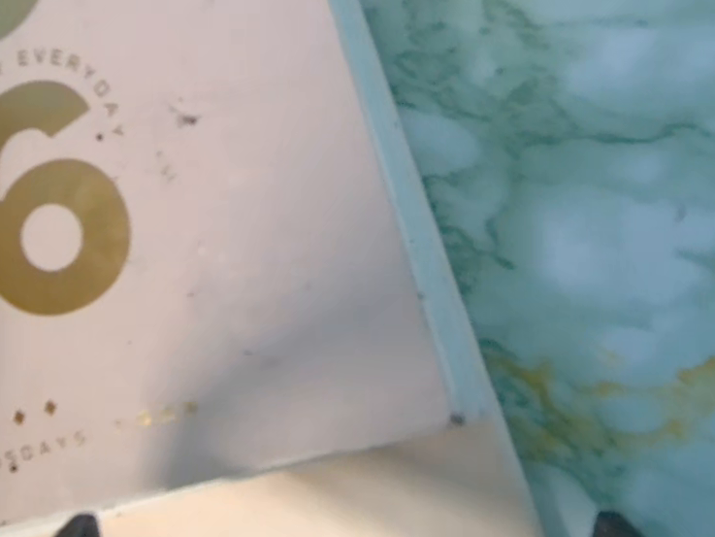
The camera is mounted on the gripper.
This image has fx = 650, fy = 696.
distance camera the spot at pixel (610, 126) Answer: approx. 98 millimeters
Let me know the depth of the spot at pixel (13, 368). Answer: approx. 112 millimeters
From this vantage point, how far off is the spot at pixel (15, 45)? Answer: approx. 104 millimeters
